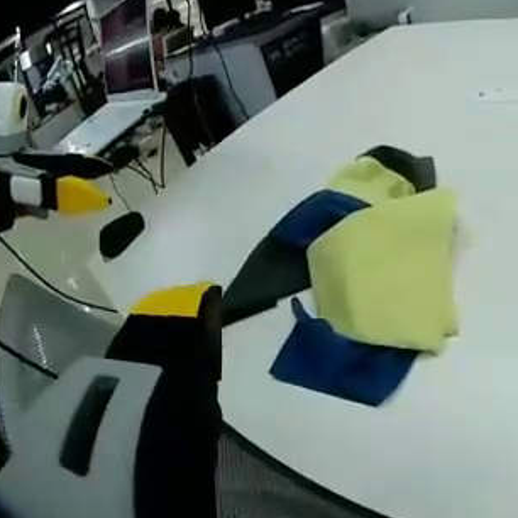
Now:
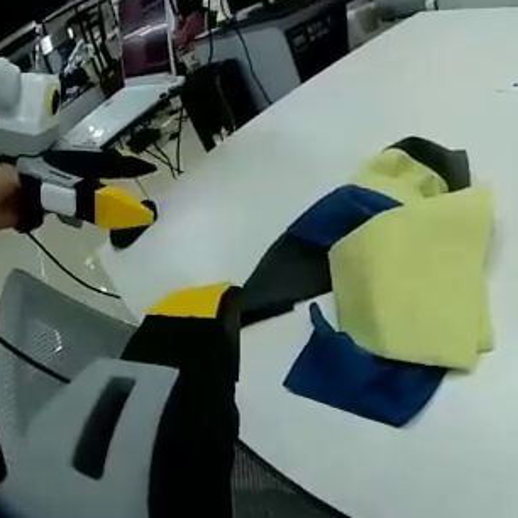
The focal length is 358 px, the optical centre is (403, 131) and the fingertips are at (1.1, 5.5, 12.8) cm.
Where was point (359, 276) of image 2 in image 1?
[335, 272]
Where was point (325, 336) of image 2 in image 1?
[306, 325]
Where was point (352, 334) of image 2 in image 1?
[331, 321]
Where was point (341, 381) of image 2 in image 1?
[321, 367]
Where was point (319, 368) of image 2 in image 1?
[301, 356]
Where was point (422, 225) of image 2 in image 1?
[390, 224]
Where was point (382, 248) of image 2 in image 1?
[354, 245]
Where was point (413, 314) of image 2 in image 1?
[385, 304]
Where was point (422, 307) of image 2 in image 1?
[392, 298]
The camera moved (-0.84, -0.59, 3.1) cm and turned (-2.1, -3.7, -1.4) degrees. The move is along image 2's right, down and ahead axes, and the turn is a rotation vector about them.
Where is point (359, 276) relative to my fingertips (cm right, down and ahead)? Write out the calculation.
In image 1: (335, 272)
Lens distortion: large, but it has little effect on this depth
Without the rotation = (335, 272) rotated by (2.1, 3.7, 1.4) degrees = (356, 254)
Disparity in y = 254 − 276 = -22 px
Pixels from centre = 254 − 131 = 123 px
Depth = (focal length × move down − pixels from centre × move ahead) ÷ disparity = (358 × (-0.59) − 123 × 3.1) ÷ (-22) = (-211.22 − 381.3) ÷ (-22) = -592.52 ÷ (-22) = 26.9 cm
Right of the camera ≈ -3.5 cm
Down from the camera ≈ 11.6 cm
From the fingertips = (right, down, depth) − fingertips = (-3.5, 11.6, 26.9) − (1.1, 5.5, 12.8) = (-4.6, 6.1, 14.1) cm
Would the fingertips close on that exact spot? no
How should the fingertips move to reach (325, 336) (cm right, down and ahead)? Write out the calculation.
In image 1: (306, 325)
Lens distortion: large, but it has little effect on this depth
Without the rotation = (306, 325) rotated by (2.1, 3.7, 1.4) degrees = (328, 303)
Disparity in y = 303 − 336 = -33 px
Pixels from centre = 303 − 131 = 172 px
Depth = (focal length × move down − pixels from centre × move ahead) ÷ disparity = (358 × (-0.59) − 172 × 3.1) ÷ (-33) = (-211.22 − 533.2) ÷ (-33) = -744.42 ÷ (-33) = 22.6 cm
Right of the camera ≈ -5.6 cm
Down from the camera ≈ 14.9 cm
From the fingertips = (right, down, depth) − fingertips = (-5.6, 14.9, 22.6) − (1.1, 5.5, 12.8) = (-6.7, 9.4, 9.8) cm
Would the fingertips close on that exact spot? no
